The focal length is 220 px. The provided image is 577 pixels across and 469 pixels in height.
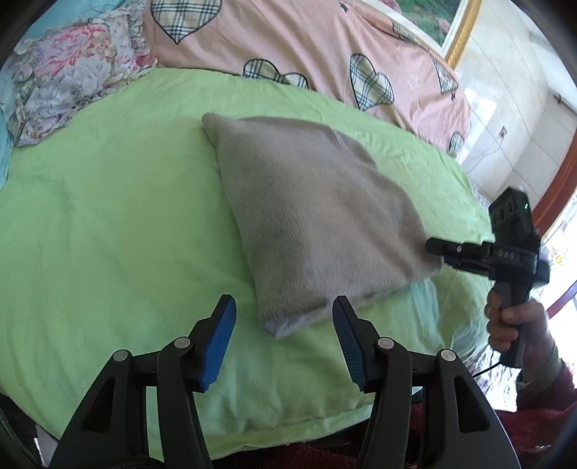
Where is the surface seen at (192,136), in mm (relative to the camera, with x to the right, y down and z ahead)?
(-130, -151, 271)

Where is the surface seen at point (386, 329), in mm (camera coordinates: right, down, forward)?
(95, 81, 182)

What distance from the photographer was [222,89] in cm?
40.2

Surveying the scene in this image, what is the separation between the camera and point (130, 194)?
0.582 feet

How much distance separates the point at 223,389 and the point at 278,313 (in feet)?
0.202

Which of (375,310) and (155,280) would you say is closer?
(155,280)

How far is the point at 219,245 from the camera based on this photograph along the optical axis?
0.176 metres

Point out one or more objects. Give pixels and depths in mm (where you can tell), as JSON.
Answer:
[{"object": "floral cloth", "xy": [72, 72]}, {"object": "green sheet", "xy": [108, 216], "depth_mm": 153}, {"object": "beige knit garment", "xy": [317, 220], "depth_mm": 168}]

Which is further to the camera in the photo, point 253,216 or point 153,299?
point 253,216

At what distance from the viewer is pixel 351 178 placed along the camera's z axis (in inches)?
8.87

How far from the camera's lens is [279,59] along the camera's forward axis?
1.494 ft

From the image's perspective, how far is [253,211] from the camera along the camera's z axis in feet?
0.568

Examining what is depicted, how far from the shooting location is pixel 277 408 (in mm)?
120

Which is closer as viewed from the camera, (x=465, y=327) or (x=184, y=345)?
(x=184, y=345)

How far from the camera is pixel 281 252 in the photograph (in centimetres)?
14.9

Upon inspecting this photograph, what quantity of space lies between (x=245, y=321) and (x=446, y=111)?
1056 mm

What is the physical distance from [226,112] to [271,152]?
22.9cm
